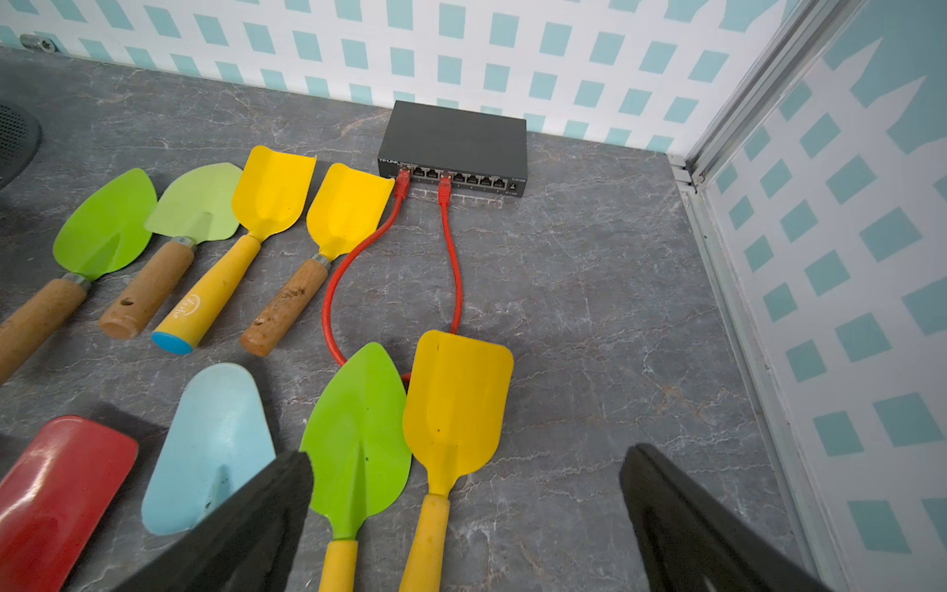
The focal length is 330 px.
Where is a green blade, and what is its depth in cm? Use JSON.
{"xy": [353, 438], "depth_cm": 23.4}
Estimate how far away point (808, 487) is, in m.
0.273
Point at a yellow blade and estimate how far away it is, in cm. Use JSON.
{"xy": [271, 192], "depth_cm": 33.0}
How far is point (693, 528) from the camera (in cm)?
6.8
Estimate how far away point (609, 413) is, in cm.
26.6
